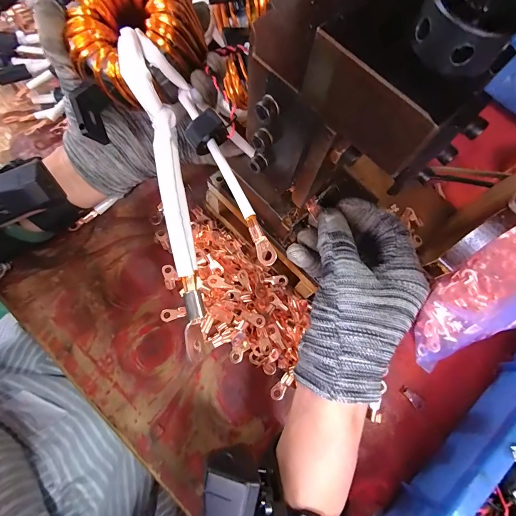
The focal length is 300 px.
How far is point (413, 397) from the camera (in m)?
0.284
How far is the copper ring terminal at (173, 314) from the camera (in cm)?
28.7
